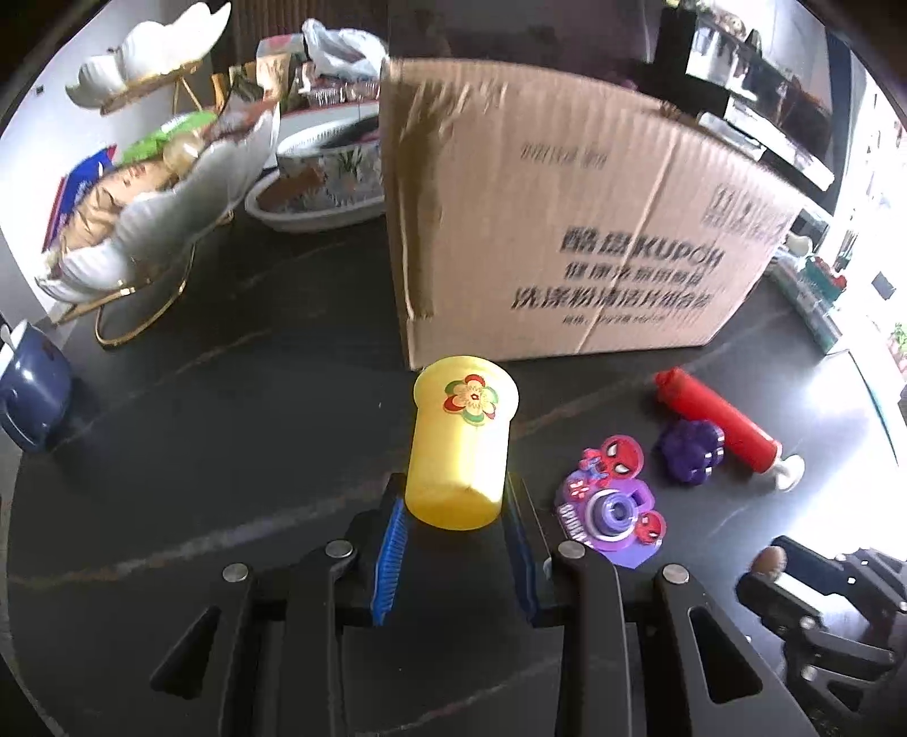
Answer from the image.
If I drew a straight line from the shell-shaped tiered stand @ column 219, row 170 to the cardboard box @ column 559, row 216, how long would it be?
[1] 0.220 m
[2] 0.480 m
[1] 0.220 m
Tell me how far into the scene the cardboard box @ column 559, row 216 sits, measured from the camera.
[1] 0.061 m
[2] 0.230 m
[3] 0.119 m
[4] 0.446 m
[3] 0.119 m
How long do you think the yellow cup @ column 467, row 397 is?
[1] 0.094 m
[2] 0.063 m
[2] 0.063 m
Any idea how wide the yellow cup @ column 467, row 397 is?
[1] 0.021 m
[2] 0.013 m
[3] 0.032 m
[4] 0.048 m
[3] 0.032 m
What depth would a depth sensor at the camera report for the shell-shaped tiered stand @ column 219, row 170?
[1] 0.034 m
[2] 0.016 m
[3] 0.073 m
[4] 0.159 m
[4] 0.159 m
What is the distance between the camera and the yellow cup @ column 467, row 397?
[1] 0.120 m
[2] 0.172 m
[1] 0.120 m
